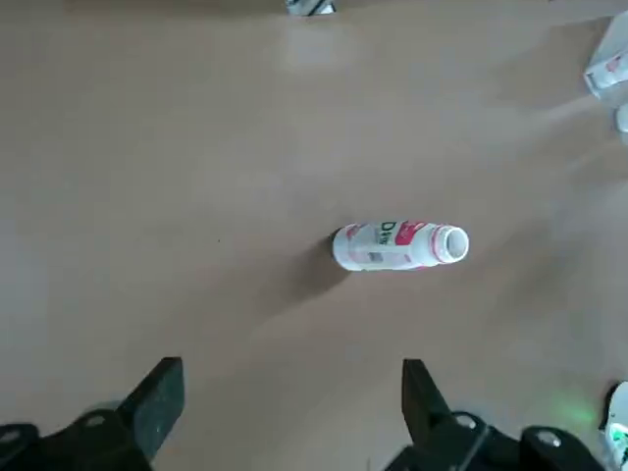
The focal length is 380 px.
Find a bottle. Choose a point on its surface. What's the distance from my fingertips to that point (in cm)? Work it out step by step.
Where the fingertips would meet: at (295, 364), depth ~ 15.6 cm
Bottle: at (391, 244), depth ~ 43.4 cm
Ahead = object depth - fingertip depth = 43.4 - 15.6 = 27.8 cm
Right of the fingertips ~ 9.4 cm
Down from the fingertips ~ -4.6 cm
Total distance = sqrt(ahead**2 + right**2 + down**2) = sqrt(27.8**2 + 9.4**2 + (-4.6)**2) = 29.7 cm
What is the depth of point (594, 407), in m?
0.839
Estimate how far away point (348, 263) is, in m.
0.524
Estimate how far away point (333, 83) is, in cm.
55.0
